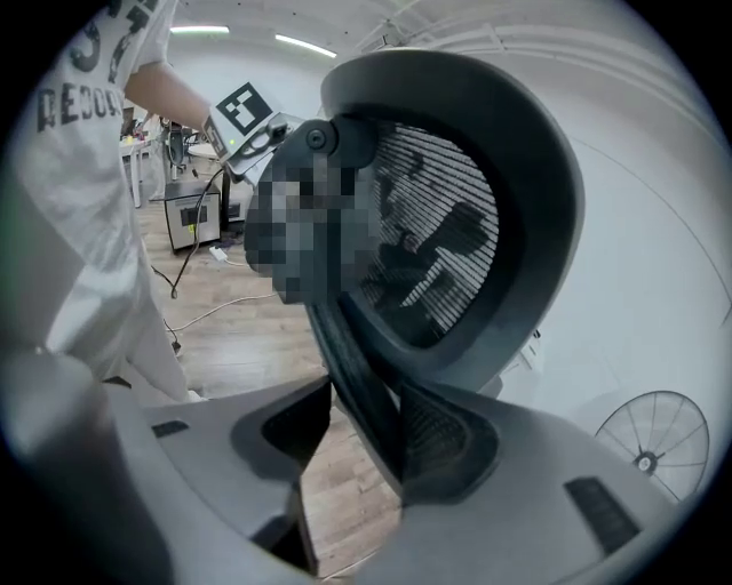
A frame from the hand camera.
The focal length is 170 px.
The point at (x=308, y=329) lies at roughly 110.0 centimeters from the camera.
Given the point at (x=220, y=278) and the point at (x=238, y=349), the farther one from the lens is the point at (x=220, y=278).
Measured from the camera, the farther of the point at (x=312, y=343) and the point at (x=233, y=240) is the point at (x=233, y=240).
The estimated depth of the point at (x=240, y=305) from the camera is 97.2 centimeters.
The z-distance from the camera to the point at (x=296, y=326) is 107.9 centimeters.
